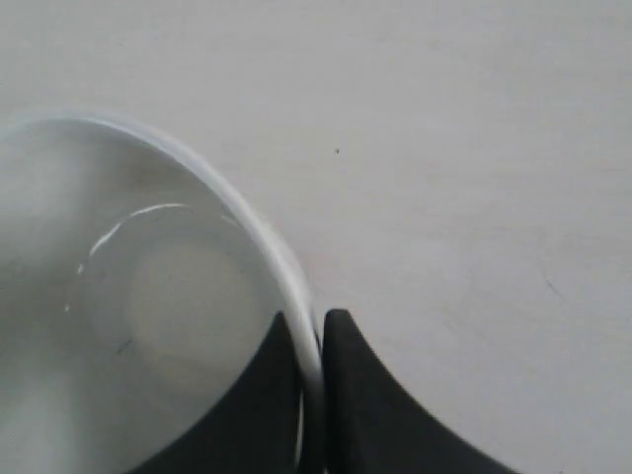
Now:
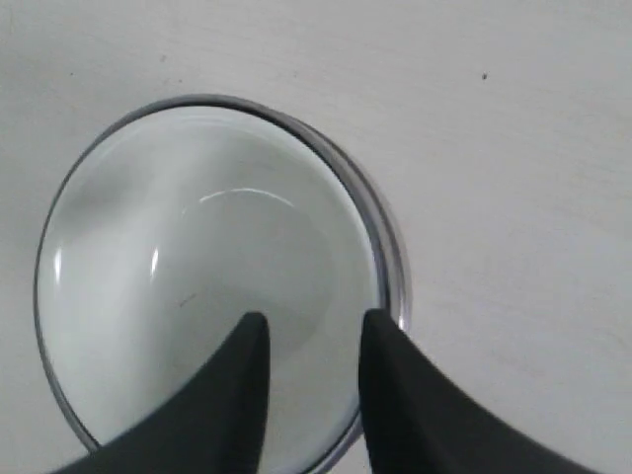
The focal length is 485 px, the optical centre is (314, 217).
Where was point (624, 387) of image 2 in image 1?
[462, 351]
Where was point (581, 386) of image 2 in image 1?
[435, 355]
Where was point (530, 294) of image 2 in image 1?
[392, 295]
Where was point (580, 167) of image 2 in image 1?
[406, 201]
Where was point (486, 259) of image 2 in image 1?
[360, 274]
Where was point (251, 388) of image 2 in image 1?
on the gripper
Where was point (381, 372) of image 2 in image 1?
on the gripper
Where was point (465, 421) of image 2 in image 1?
on the gripper
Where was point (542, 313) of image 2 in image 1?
[402, 307]
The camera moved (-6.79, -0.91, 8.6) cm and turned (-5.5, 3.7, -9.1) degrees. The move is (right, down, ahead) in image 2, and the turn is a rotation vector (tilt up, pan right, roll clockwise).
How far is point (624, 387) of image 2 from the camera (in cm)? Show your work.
Same point in image 1: (462, 351)
Lens distortion: small
With the camera's turn undone = (462, 351) rotated by (5.5, -3.7, 9.1) degrees = (407, 319)
Shift in x = 407 - 624 = -217 px
Pixels from centre = 407 - 314 = 93 px
Depth = (focal length * move right - pixels from centre * move ahead) / shift = (485 * (-6.79) - 93 * 8.6) / (-217) = (-3293.15 - 799.8) / (-217) = -4092.95 / (-217) = 18.9 cm
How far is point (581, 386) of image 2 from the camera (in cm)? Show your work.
Same point in image 1: (435, 355)
Lens distortion: small
With the camera's turn undone = (435, 355) rotated by (5.5, -3.7, 9.1) degrees = (381, 319)
Shift in x = 381 - 581 = -200 px
Pixels from centre = 381 - 314 = 67 px
Depth = (focal length * move right - pixels from centre * move ahead) / shift = (485 * (-6.79) - 67 * 8.6) / (-200) = (-3293.15 - 576.2) / (-200) = -3869.35 / (-200) = 19.3 cm
